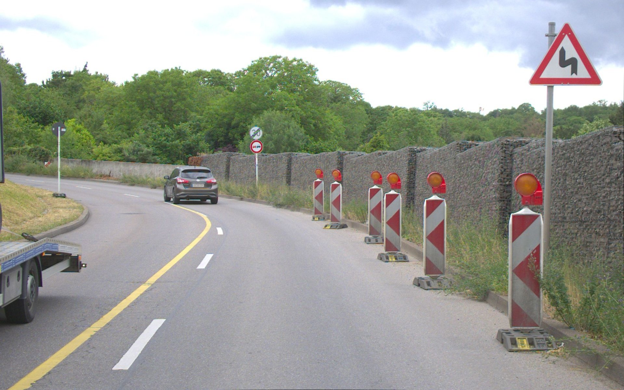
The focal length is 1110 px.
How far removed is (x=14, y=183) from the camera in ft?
39.5

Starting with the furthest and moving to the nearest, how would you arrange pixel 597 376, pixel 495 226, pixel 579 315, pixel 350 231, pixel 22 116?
pixel 350 231 > pixel 495 226 > pixel 22 116 > pixel 579 315 > pixel 597 376

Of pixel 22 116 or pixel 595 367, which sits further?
pixel 22 116

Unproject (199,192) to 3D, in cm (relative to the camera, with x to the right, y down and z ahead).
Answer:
(-434, 5, 4375)

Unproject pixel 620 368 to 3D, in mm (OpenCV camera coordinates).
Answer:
(2322, 1320, 8327)

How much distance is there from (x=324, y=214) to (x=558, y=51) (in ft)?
67.8

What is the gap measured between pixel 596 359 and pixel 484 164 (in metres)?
11.8

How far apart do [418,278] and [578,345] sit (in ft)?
25.8

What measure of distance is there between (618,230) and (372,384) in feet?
16.1

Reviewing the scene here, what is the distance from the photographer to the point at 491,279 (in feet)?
45.6

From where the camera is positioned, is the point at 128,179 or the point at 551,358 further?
the point at 128,179

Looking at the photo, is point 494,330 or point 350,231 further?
point 350,231

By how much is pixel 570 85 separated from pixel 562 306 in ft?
8.57

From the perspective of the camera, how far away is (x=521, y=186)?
59.4ft

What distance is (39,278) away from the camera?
36.4 feet

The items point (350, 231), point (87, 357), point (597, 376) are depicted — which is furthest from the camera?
point (350, 231)

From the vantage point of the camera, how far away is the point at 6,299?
10.7m

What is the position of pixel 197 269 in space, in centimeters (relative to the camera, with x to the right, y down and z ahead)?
(-177, 123, 1763)

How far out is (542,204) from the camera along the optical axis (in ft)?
52.2

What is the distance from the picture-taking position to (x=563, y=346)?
29.0 feet

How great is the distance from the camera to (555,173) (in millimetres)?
15217

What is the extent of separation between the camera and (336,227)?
2917 centimetres

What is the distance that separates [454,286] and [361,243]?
9.72 m
